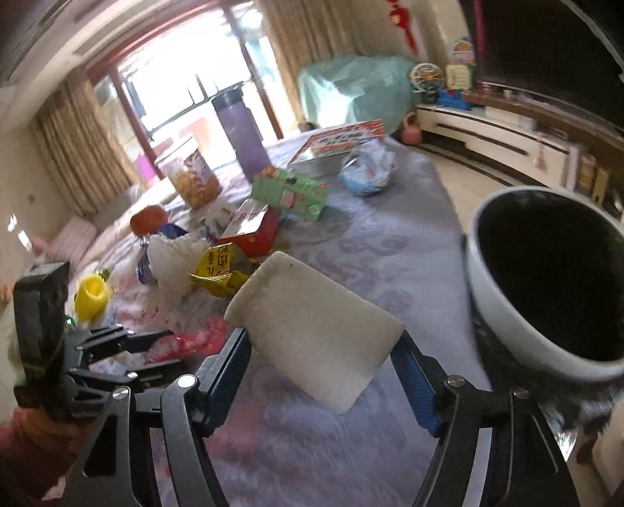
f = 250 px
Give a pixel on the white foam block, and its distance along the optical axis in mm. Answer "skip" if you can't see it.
[313, 329], 106 mm
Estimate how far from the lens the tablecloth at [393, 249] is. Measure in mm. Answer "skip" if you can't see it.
190
